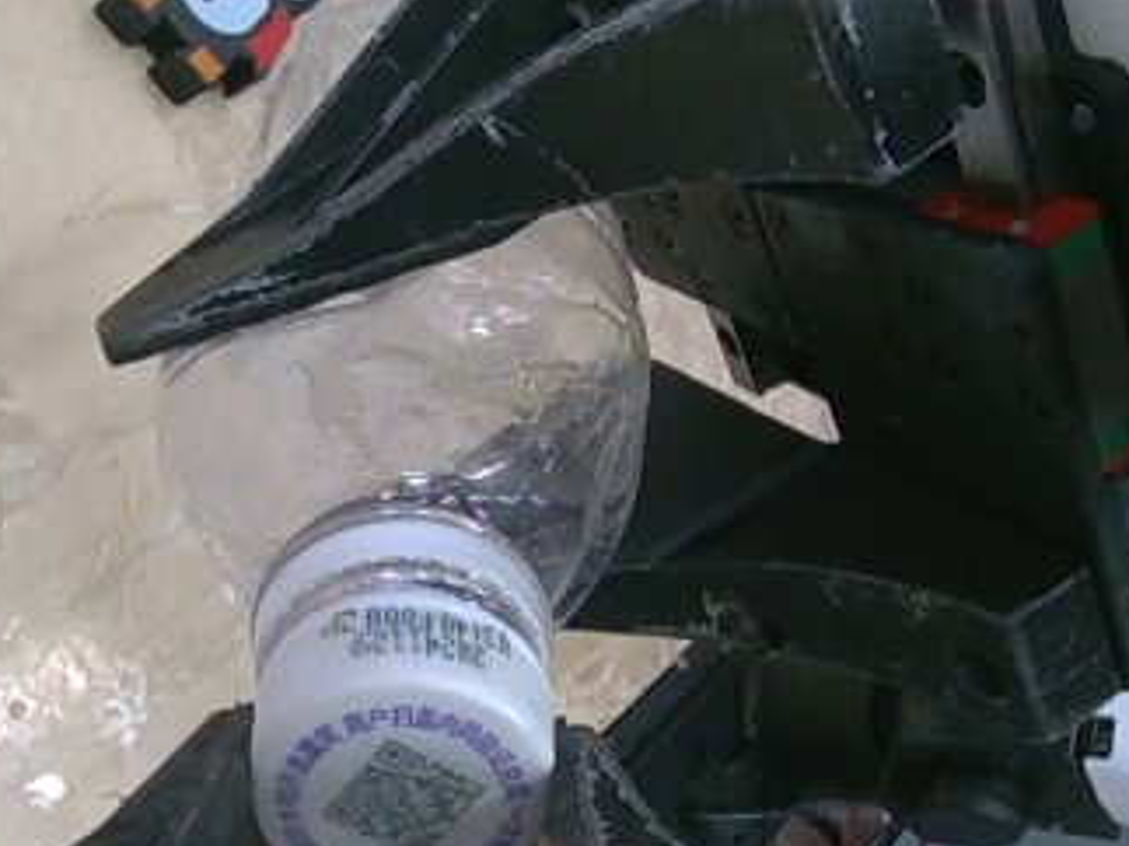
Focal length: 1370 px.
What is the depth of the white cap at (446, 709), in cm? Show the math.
Physical span: about 2.8 cm
Edges: (256, 709), (554, 709)
Span in pixels = 554 - 256 = 298 px
Depth = focal length * physical span / span in pixels = 1370 * 2.8 / 298 = 12.9 cm
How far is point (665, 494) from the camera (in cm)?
19.4
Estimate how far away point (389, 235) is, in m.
0.166
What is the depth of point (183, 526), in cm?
39.0
